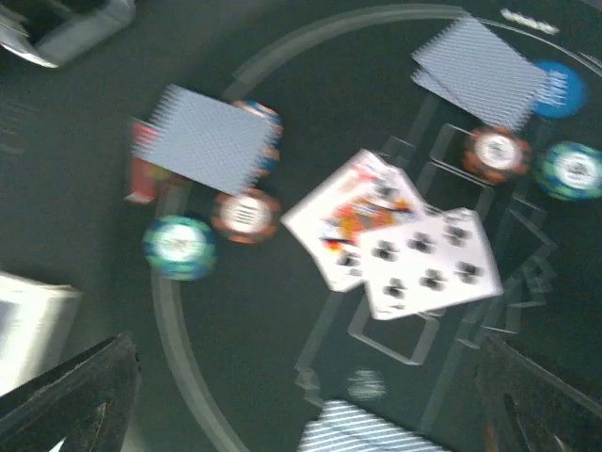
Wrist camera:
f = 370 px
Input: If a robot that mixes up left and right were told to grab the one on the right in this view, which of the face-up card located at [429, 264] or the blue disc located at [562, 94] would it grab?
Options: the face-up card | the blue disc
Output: the face-up card
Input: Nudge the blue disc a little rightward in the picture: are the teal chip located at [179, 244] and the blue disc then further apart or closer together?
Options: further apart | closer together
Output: further apart
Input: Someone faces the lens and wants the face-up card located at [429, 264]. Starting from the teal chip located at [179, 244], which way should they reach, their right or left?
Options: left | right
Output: left
